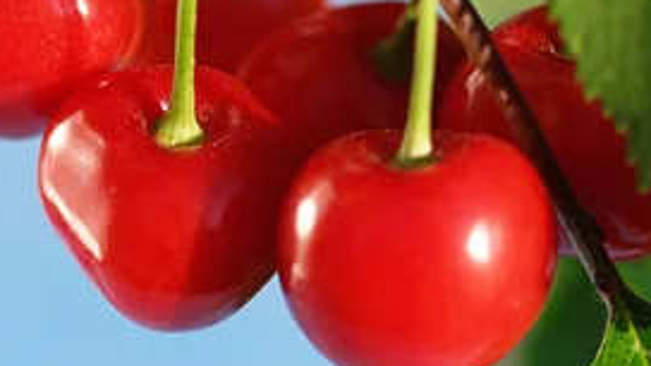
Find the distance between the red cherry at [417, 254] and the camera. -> 21.6 centimetres
